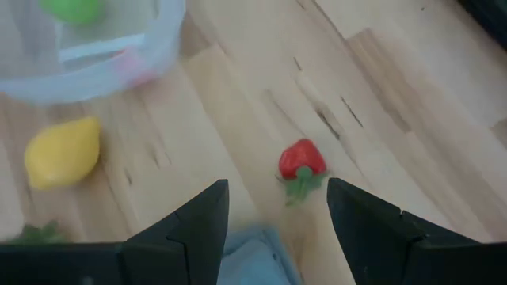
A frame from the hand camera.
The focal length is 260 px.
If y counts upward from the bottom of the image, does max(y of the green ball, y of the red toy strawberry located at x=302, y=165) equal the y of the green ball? yes
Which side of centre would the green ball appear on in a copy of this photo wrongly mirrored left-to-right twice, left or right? left
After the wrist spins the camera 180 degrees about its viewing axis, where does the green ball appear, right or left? right
